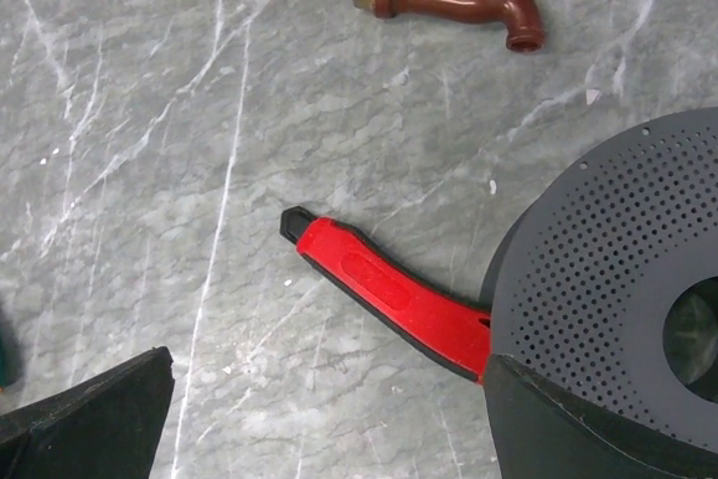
Operator: How far are the tips of the gripper jaws from the perforated grey disc near (x=717, y=192)?
Robot: Roughly 7.5 in.
